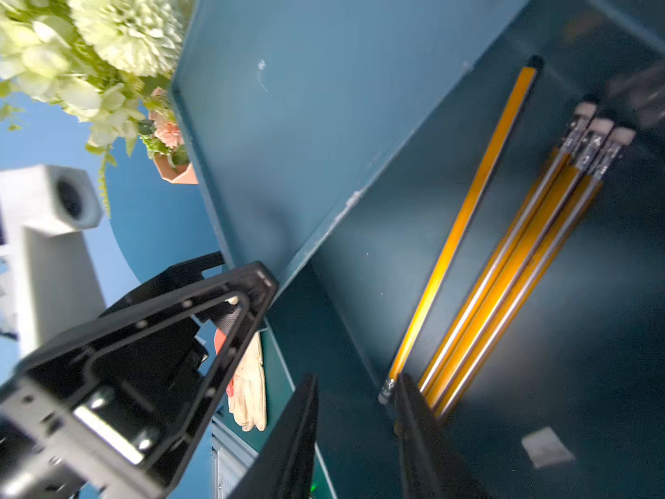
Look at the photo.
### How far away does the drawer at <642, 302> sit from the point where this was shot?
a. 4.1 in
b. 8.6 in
a

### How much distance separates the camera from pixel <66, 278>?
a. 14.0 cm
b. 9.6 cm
a

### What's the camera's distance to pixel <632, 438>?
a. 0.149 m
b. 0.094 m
b

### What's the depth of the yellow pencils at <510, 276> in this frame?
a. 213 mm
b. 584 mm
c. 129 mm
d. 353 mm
c

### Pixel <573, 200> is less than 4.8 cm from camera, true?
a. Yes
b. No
b

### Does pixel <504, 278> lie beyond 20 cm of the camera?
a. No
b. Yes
a

